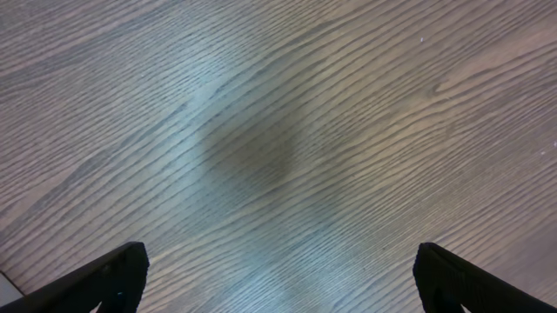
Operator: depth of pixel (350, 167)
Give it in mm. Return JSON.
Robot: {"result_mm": 312}
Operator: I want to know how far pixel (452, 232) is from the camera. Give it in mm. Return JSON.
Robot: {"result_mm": 343}
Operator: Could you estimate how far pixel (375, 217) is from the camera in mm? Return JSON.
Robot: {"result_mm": 325}
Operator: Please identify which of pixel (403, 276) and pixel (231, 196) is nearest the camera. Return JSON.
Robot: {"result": "pixel (231, 196)"}
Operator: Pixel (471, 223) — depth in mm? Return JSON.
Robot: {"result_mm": 346}
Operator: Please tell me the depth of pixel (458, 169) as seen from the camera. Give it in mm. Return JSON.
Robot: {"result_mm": 332}
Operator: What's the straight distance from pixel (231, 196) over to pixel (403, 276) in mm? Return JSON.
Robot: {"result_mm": 233}
